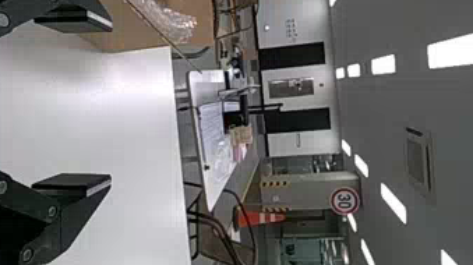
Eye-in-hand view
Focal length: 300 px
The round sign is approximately 0.45 meters in width.
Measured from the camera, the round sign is 4.76 meters away.
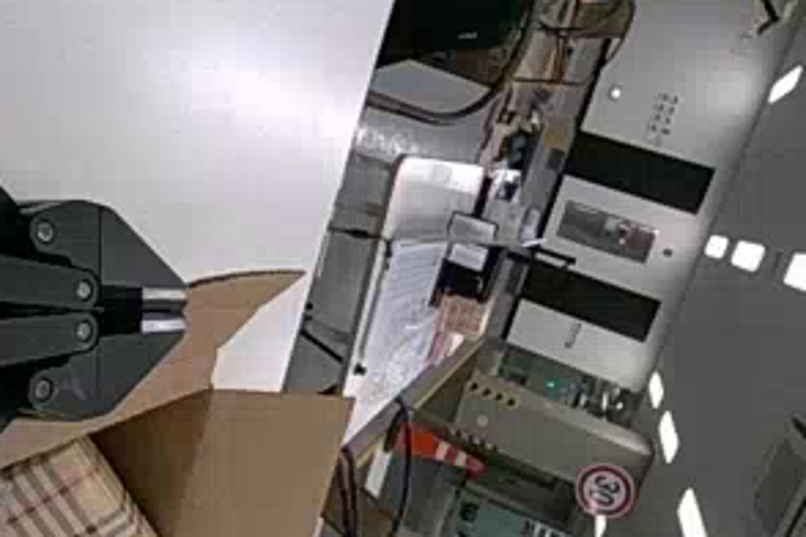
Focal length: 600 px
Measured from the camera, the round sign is 4.69 meters away.
